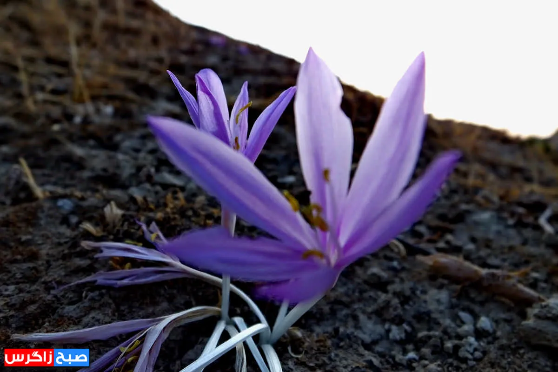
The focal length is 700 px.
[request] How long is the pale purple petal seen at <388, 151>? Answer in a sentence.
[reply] It's about 4.2 centimetres long.
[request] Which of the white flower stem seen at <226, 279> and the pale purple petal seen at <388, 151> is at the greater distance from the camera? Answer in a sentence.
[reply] I think the white flower stem.
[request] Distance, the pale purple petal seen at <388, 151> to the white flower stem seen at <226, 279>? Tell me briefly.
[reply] 6.8 centimetres or so.
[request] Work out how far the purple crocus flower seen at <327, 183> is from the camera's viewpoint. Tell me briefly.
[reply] 14.6 centimetres or so.
